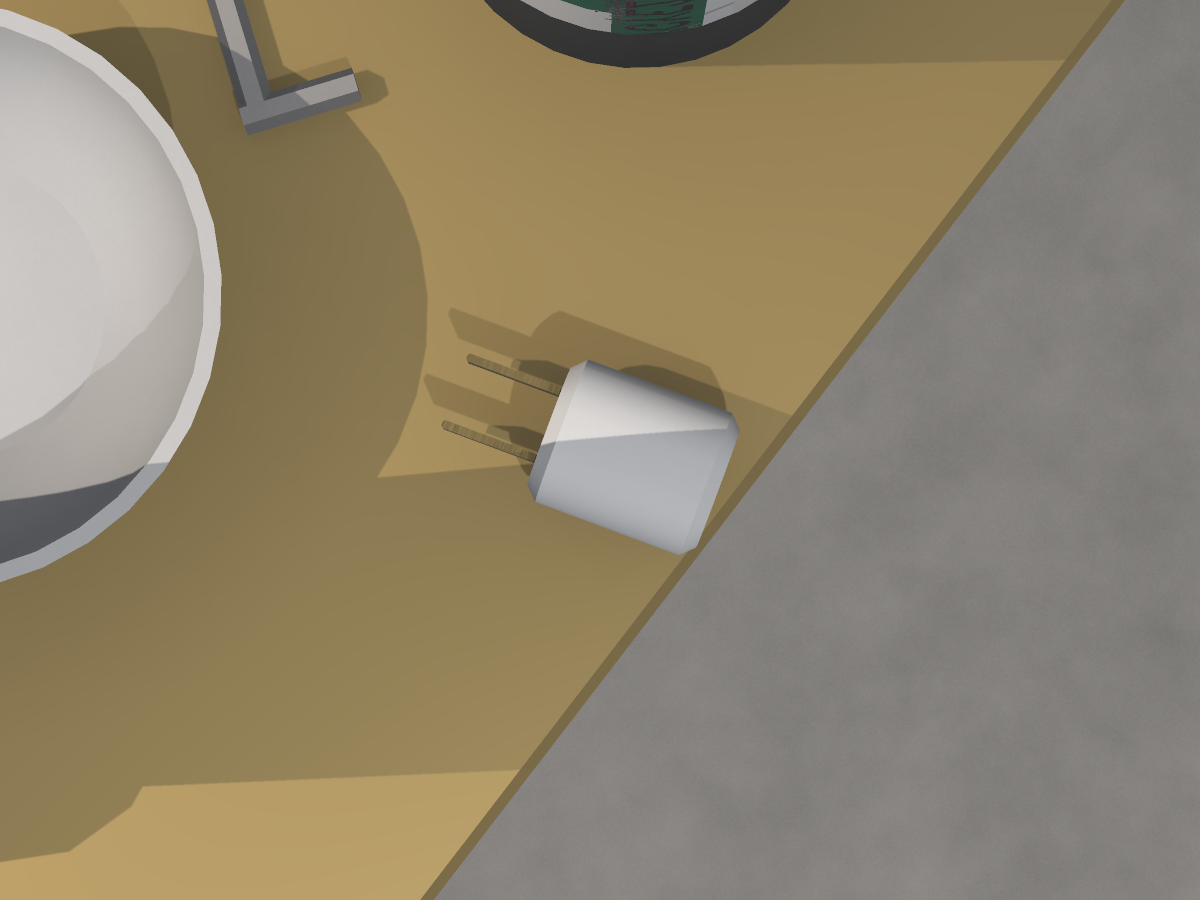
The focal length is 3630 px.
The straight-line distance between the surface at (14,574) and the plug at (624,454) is 11 centimeters.
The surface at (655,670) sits 144 centimeters from the camera.
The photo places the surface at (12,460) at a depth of 65 centimeters.
